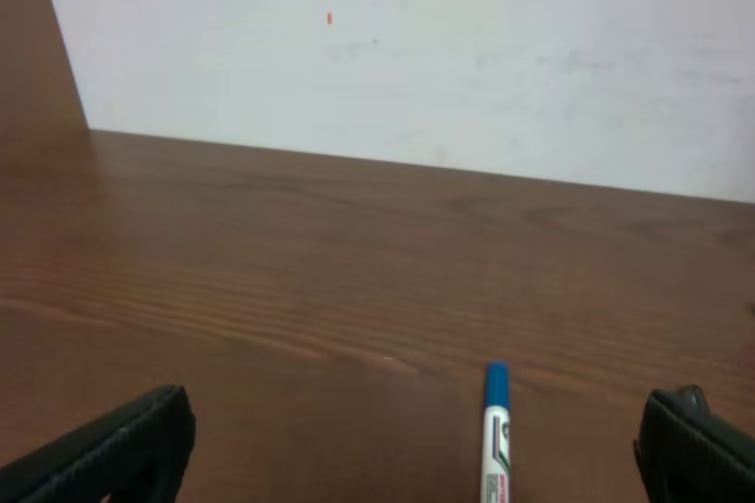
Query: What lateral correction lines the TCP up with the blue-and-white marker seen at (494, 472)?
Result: From here, 4.3 cm right.
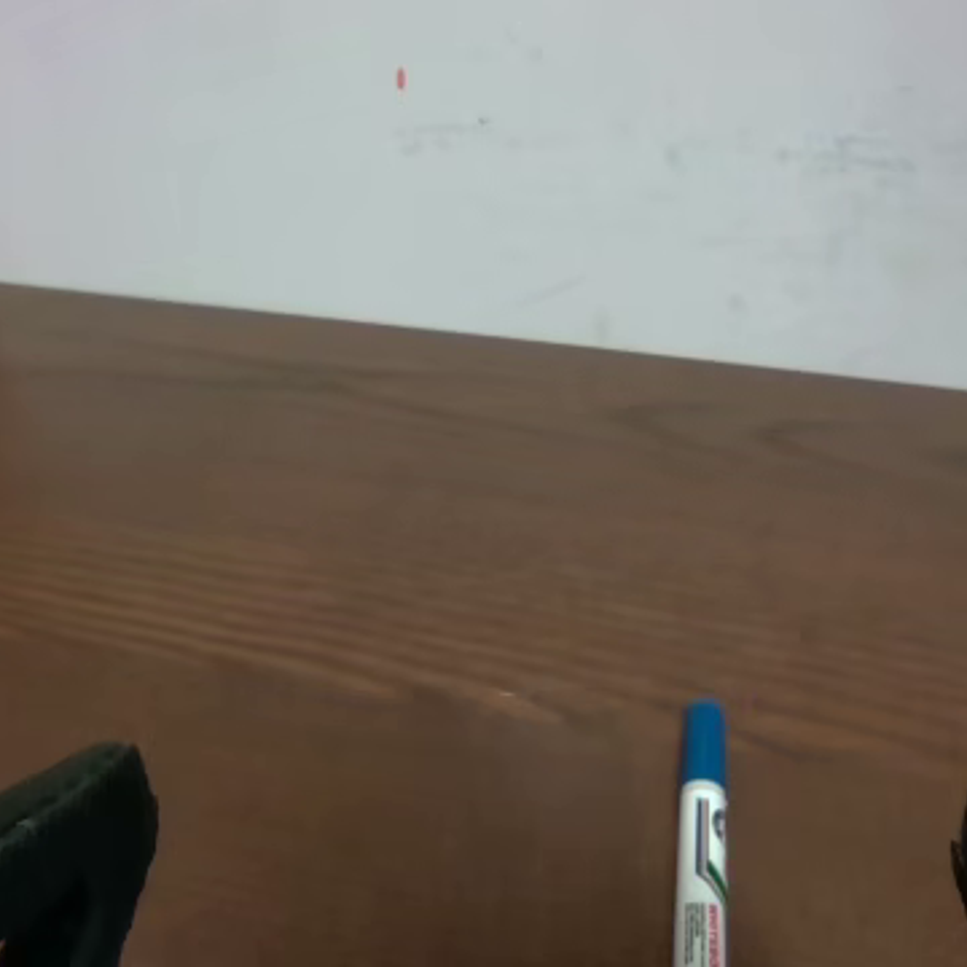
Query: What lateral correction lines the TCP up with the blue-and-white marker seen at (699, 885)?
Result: From here, 4.4 cm right.
